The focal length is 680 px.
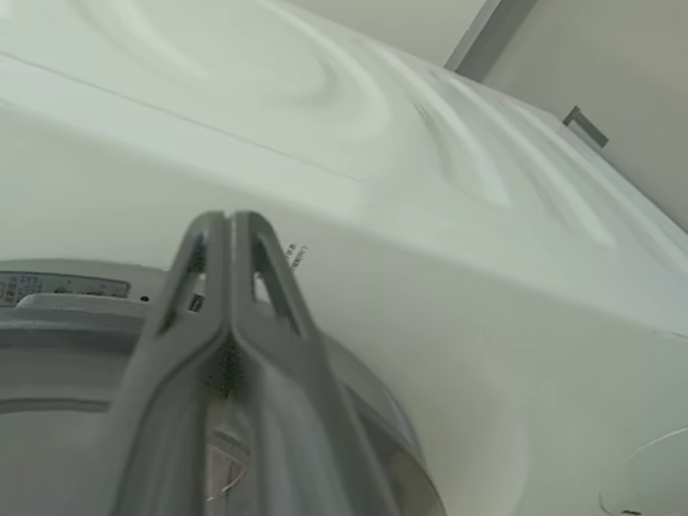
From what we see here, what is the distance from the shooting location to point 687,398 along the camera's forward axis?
0.40 meters

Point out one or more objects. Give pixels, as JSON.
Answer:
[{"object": "small lip", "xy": [77, 305]}]

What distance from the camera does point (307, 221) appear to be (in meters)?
0.28

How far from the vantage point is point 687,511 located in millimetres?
472

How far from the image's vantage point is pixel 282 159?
297mm

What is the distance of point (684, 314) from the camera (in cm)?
39.0

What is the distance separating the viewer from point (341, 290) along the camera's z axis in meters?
0.31
